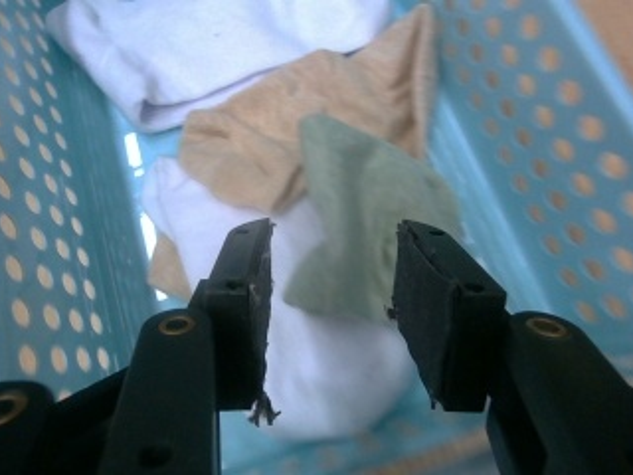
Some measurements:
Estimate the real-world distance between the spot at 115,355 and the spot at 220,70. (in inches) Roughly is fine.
6 in
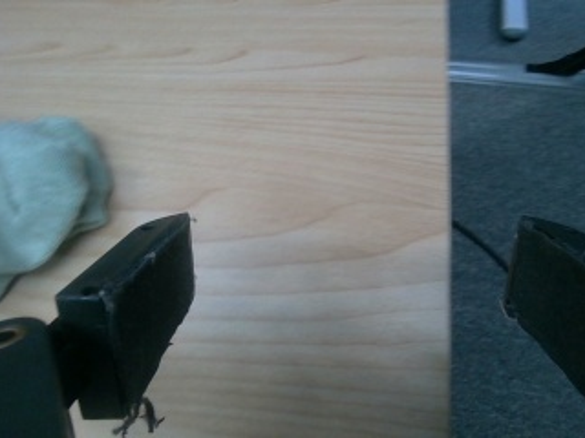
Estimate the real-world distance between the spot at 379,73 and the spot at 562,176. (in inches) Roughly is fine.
36 in
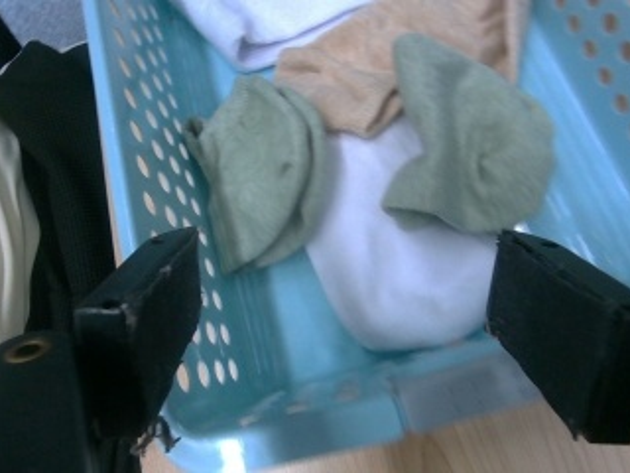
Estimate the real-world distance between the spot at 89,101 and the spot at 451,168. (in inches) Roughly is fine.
9 in
